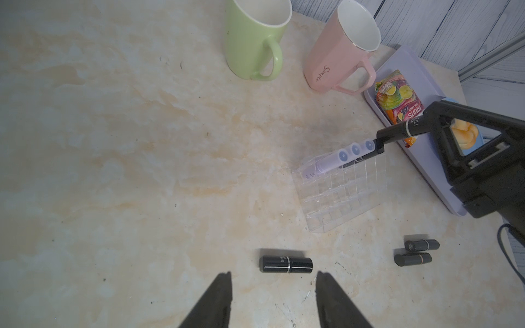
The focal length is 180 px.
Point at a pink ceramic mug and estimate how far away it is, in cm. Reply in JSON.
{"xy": [347, 42], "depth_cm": 25.4}
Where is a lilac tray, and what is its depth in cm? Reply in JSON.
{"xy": [403, 60], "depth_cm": 48.2}
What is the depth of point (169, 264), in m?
0.214
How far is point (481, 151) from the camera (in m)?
0.156
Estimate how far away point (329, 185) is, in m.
0.317
